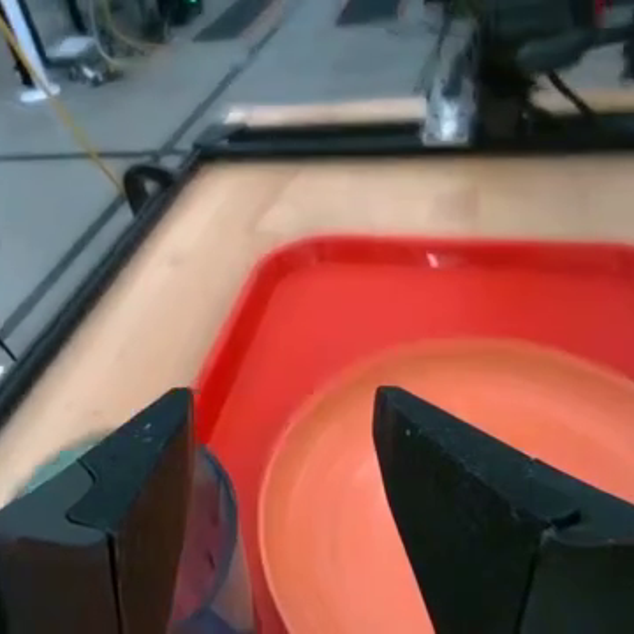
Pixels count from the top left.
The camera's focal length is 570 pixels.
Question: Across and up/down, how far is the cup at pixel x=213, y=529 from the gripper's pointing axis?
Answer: Left 17 millimeters, then down 77 millimeters

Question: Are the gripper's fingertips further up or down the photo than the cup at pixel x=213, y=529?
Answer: Up

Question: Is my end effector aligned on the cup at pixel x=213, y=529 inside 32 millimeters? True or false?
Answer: False

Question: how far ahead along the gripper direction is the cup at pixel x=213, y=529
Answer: 62 millimeters

